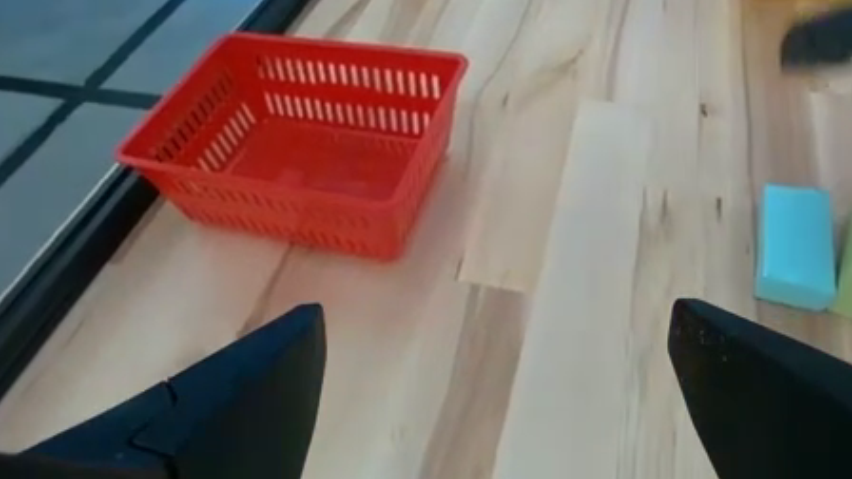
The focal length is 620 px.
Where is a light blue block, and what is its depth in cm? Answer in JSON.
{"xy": [795, 276], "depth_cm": 26.3}
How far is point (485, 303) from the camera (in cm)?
29.0
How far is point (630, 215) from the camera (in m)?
0.316
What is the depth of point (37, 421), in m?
0.272
